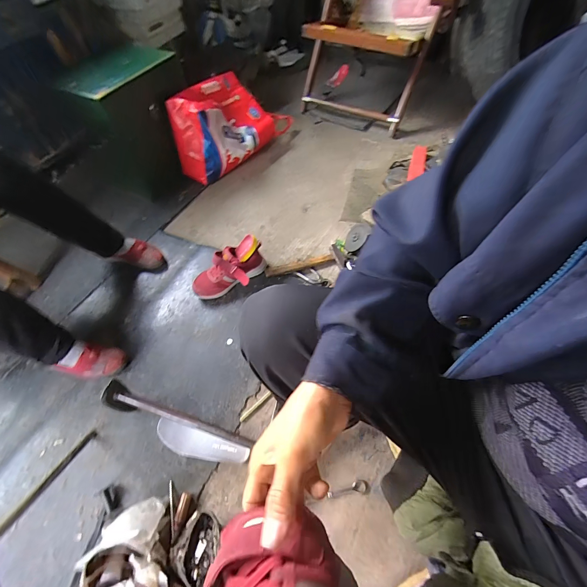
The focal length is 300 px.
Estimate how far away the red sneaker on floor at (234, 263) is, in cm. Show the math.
Edges: (192, 289), (260, 253)
True size ≈ 22.8 cm
Size in the image = sqrt((260 - 192)^2 + (289 - 253)^2) = 77 px
Depth = focal length * true size / size in the image = 300 * 22.8 / 77 = 88.8 cm
